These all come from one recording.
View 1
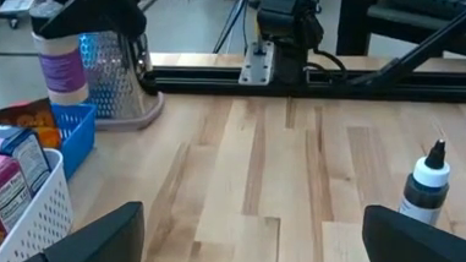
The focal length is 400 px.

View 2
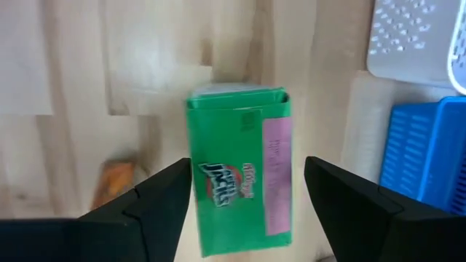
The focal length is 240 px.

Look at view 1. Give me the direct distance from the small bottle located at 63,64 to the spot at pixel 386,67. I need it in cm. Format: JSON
{"result_cm": 47.4}
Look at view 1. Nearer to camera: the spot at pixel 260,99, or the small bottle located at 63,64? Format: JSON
{"result": "small bottle located at 63,64"}
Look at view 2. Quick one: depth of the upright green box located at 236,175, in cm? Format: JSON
{"result_cm": 9.6}
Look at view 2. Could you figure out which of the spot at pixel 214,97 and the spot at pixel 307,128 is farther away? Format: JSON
{"result": "spot at pixel 307,128"}
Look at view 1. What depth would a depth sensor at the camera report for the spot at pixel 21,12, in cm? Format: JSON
{"result_cm": 369.8}
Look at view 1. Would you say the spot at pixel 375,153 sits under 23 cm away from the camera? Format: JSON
{"result": false}
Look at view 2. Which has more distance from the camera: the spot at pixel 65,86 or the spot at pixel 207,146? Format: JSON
{"result": "spot at pixel 65,86"}
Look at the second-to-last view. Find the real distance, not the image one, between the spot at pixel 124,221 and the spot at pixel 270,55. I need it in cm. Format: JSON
{"result_cm": 67.7}
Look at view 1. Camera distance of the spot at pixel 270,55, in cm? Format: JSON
{"result_cm": 74.2}
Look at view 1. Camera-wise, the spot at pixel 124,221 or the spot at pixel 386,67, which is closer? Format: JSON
{"result": "spot at pixel 124,221"}
